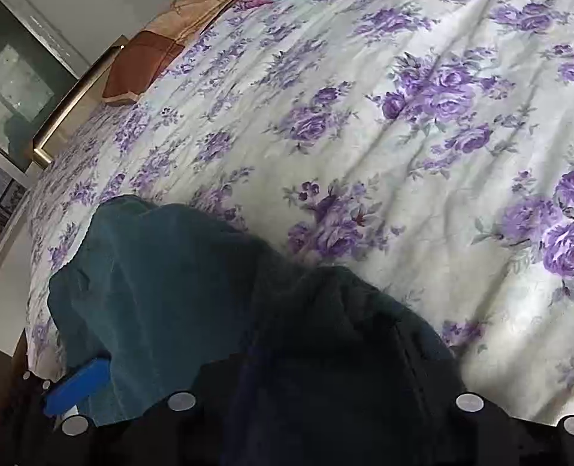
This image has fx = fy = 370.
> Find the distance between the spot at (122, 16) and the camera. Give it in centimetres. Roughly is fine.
Approximately 131 cm.
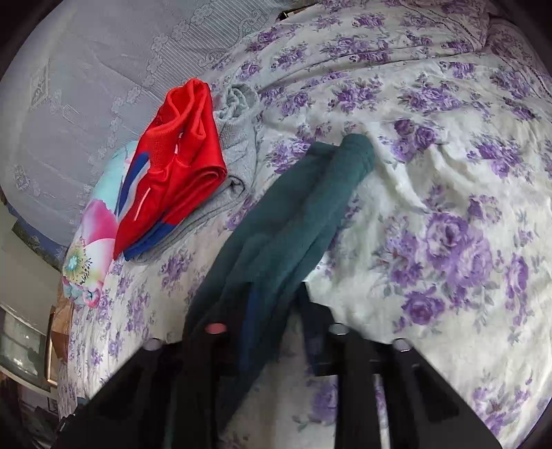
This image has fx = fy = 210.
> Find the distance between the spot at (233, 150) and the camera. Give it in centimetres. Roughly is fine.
Approximately 20 cm.
